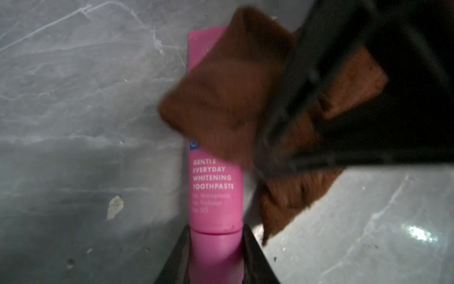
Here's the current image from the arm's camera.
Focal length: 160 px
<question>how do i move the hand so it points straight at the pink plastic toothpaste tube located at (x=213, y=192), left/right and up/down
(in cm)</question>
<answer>0.4 cm to the left; 2.9 cm up</answer>
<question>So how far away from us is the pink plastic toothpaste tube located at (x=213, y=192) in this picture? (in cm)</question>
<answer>about 8.3 cm</answer>
